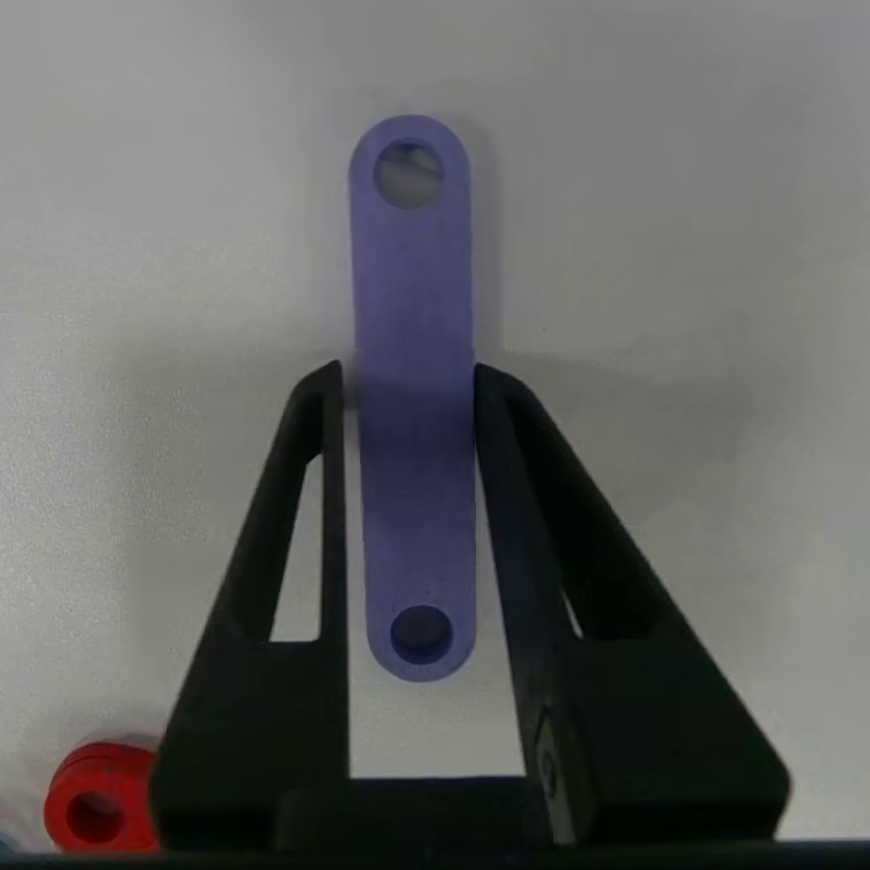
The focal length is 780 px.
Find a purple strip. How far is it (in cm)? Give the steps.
Pixel: (411, 243)
Edges: (407, 116), (422, 680)
Apparent span = sqrt((422 - 407)^2 + (680 - 116)^2) = 564 px
Actual span ≈ 8.4 cm
Depth = focal length * actual span / apparent span = 780 * 8.4 / 564 = 11.6 cm
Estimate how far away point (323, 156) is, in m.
0.121
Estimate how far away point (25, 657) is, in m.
0.134
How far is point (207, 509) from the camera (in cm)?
12.9
